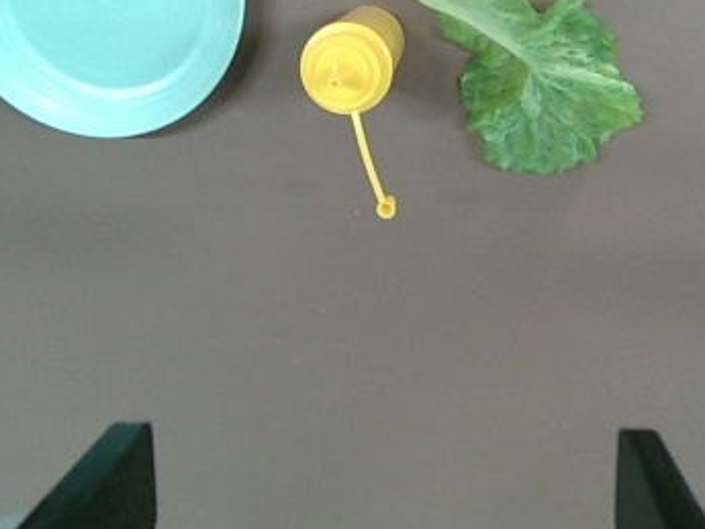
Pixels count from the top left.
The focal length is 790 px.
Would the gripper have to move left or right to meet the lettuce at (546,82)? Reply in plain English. Should be right.
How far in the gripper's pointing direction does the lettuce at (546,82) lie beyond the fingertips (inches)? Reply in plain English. 14.8 inches forward.
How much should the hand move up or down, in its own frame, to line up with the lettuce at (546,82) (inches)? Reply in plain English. 2.7 inches up relative to the gripper axis.
